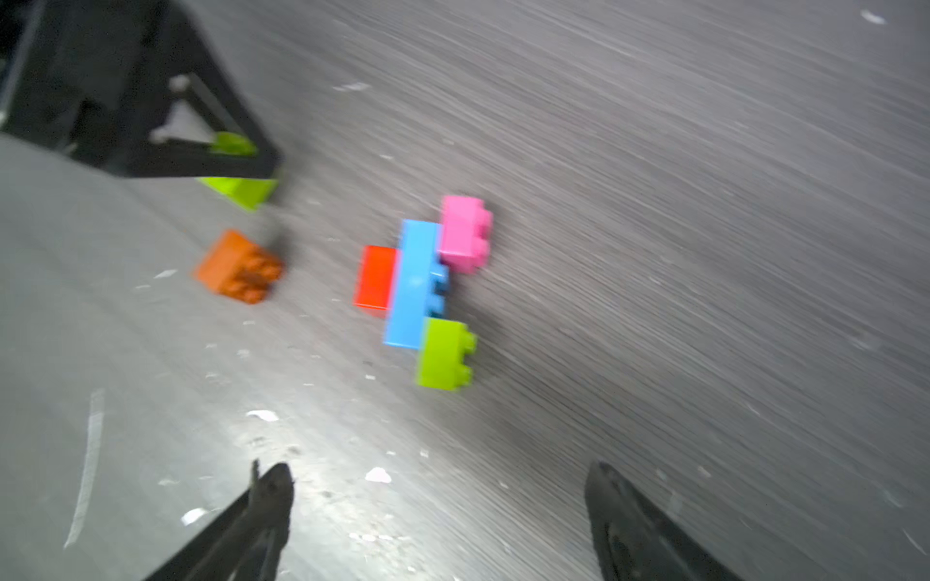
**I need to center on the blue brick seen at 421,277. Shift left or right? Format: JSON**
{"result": "left"}

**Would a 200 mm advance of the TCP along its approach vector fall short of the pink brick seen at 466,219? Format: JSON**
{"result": false}

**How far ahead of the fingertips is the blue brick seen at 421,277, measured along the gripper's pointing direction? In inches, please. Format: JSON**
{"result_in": 3}

